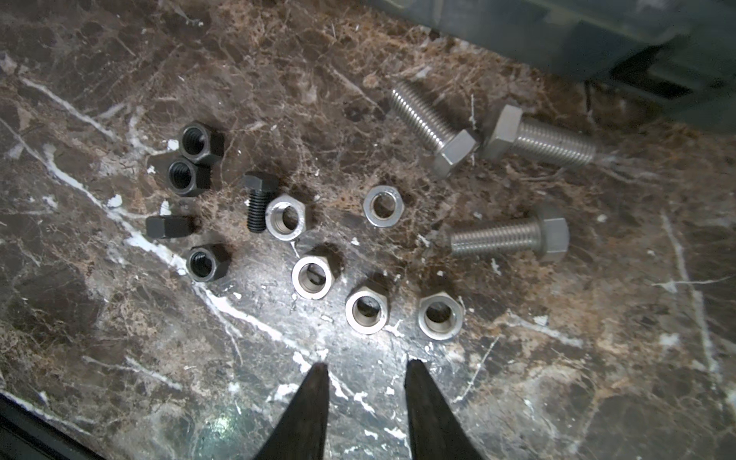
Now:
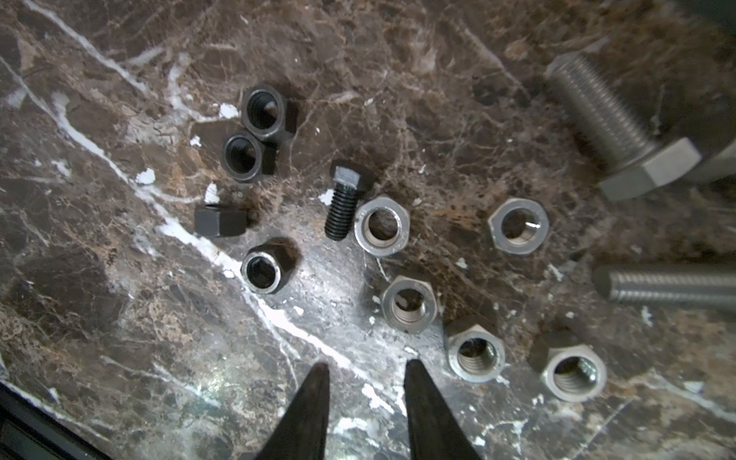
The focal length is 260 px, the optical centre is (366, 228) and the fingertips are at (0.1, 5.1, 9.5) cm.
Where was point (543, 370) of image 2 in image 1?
[418, 319]
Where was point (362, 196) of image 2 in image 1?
[273, 197]
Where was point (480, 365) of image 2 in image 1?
[373, 320]
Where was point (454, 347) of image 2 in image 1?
[349, 309]
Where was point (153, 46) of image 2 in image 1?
[117, 103]
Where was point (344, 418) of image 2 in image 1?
[282, 385]
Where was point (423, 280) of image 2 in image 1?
[322, 256]
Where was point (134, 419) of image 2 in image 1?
[111, 411]
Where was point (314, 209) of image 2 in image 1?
[242, 212]
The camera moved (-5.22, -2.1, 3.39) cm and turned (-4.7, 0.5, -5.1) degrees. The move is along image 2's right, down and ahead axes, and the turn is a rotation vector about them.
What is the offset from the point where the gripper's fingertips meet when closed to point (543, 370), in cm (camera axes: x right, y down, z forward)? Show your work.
In image 1: (418, 319)
Lens distortion: small
Without the rotation = (418, 319) rotated by (4.7, -0.5, 5.1) degrees = (407, 300)
Parallax in x = 407 − 543 = -136 px
Pixels from centre = 407 − 366 = 41 px
Depth = (focal length × move right − pixels from centre × move ahead) / parallax = (260 × (-5.22) − 41 × 3.39) / (-136) = (-1357.2 − 138.99) / (-136) = -1496.19 / (-136) = 11.0 cm
Right of the camera ≈ 7.5 cm
Down from the camera ≈ 5.6 cm
From the fingertips = (right, down, depth) − fingertips = (7.5, 5.6, 11.0) − (0.1, 5.1, 9.5) = (7.4, 0.5, 1.5) cm
Would the fingertips close on that exact spot? no
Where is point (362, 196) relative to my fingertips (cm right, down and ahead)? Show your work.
In image 1: (273, 197)
Lens distortion: small
Without the rotation = (273, 197) rotated by (4.7, -0.5, 5.1) degrees = (273, 167)
Parallax in x = 273 − 362 = -89 px
Pixels from centre = 273 − 366 = -93 px
Depth = (focal length × move right − pixels from centre × move ahead) / parallax = (260 × (-5.22) − (-93) × 3.39) / (-89) = (-1357.2 − (-315.27)) / (-89) = -1041.93 / (-89) = 11.7 cm
Right of the camera = (x − centre x) × depth / focal length = (362 − 366) × 11.7 / 260 = -0.2 cm
Down from the camera = (y − centre y) × depth / focal length = (196 − 228) × 11.7 / 260 = -1.4 cm
From the fingertips = (right, down, depth) − fingertips = (-0.2, -1.4, 11.7) − (0.1, 5.1, 9.5) = (-0.3, -6.5, 2.2) cm
Would the fingertips close on that exact spot? no
